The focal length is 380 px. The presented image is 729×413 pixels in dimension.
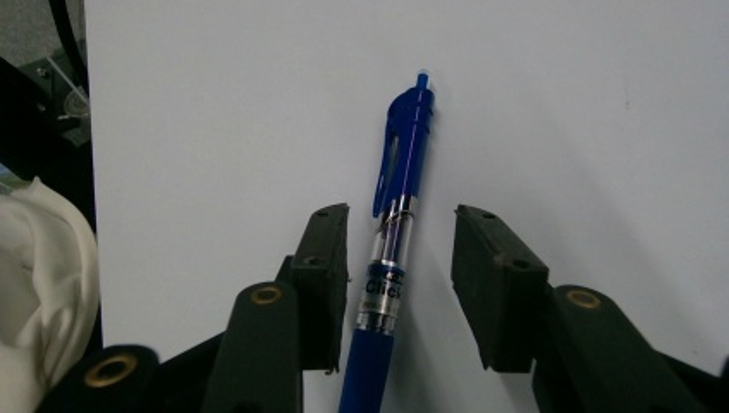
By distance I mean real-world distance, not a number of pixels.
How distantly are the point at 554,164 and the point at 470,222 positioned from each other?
2.43 inches

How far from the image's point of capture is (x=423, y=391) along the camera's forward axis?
0.350ft

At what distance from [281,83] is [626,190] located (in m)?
0.135

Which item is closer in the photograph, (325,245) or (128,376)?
(128,376)

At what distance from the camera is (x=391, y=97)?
0.488 feet

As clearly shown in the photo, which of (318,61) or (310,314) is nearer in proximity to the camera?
(310,314)

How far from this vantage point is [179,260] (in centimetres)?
13.2

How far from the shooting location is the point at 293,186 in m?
0.138

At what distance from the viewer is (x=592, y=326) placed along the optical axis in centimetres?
6.0

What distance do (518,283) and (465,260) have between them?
0.020m

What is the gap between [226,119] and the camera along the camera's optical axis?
0.154 meters

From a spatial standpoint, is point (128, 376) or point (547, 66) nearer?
point (128, 376)

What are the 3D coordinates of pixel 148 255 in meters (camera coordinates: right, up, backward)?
(-0.078, -0.018, -0.134)

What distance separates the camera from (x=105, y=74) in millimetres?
174

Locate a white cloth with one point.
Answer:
[40, 284]

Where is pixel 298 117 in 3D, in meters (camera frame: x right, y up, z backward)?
(-0.026, 0.035, -0.150)

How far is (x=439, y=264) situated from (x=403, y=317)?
20mm

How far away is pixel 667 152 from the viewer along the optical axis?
0.126 m

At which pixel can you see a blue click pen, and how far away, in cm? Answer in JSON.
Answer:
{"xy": [399, 172], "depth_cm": 12.5}
